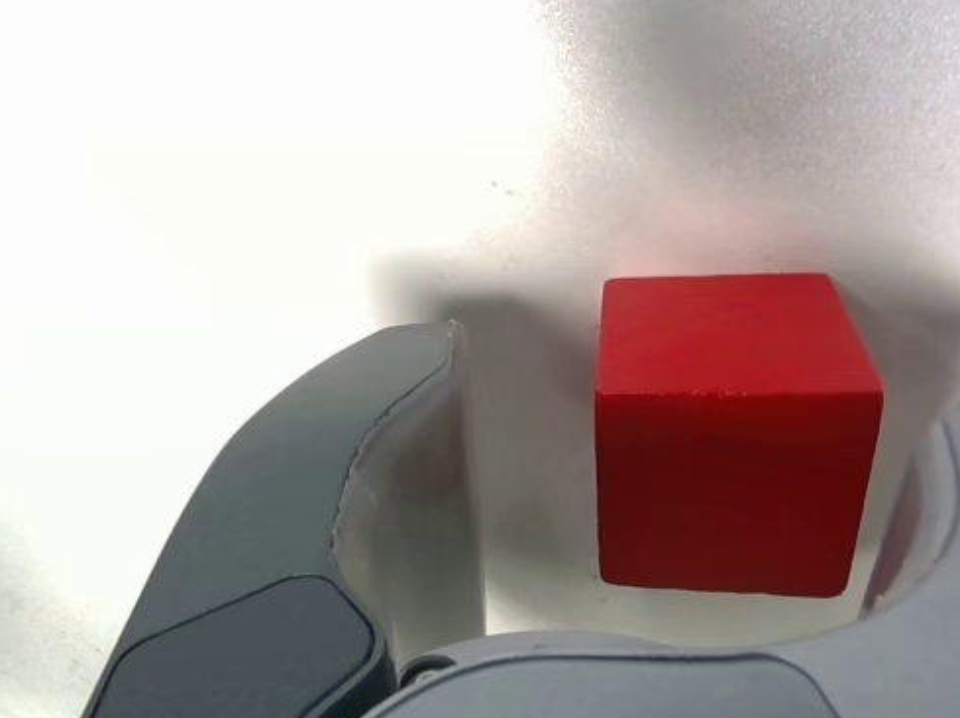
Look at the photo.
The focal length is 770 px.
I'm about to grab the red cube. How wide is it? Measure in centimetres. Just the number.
3.9

